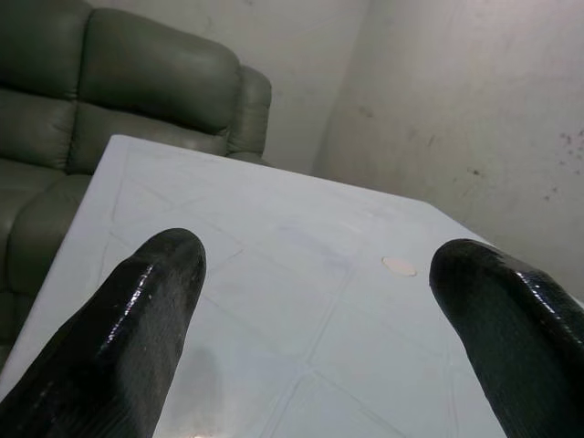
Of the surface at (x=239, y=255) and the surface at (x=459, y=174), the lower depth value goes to the surface at (x=239, y=255).
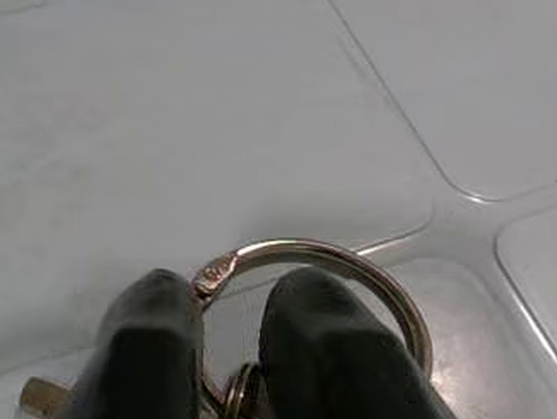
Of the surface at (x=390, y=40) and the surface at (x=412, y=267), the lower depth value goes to the surface at (x=412, y=267).
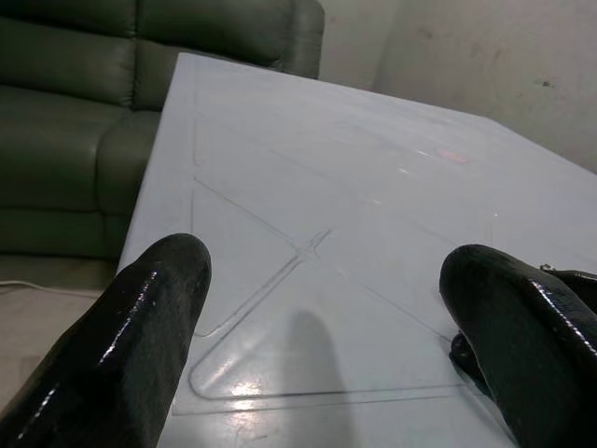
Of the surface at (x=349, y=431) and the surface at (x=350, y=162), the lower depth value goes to the surface at (x=349, y=431).
